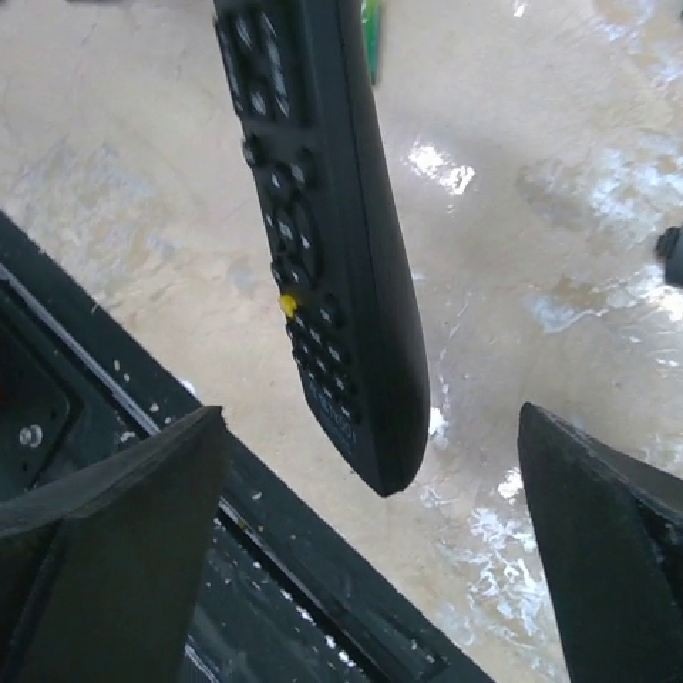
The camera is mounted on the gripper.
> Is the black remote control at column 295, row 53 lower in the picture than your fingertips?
No.
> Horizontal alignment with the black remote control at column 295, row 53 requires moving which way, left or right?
Left, as far as I can tell.
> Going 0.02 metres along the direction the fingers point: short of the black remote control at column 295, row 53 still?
No
